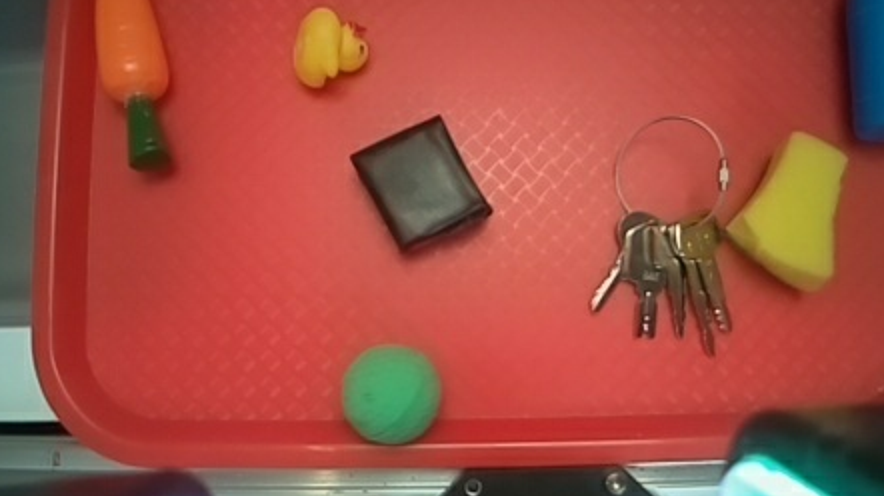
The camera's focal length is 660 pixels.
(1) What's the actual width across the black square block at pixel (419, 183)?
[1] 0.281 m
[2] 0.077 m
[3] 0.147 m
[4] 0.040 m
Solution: [4] 0.040 m
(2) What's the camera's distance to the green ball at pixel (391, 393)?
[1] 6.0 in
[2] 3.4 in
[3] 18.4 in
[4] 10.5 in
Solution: [4] 10.5 in
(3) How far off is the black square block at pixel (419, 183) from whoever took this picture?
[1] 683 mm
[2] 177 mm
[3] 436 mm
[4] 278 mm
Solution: [4] 278 mm
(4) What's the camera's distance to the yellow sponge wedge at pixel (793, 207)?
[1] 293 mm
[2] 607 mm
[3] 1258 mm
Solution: [1] 293 mm
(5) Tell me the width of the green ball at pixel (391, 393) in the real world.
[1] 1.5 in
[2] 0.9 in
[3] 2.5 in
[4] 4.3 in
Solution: [1] 1.5 in
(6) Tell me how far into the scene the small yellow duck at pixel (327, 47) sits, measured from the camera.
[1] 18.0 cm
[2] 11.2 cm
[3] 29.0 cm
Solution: [3] 29.0 cm
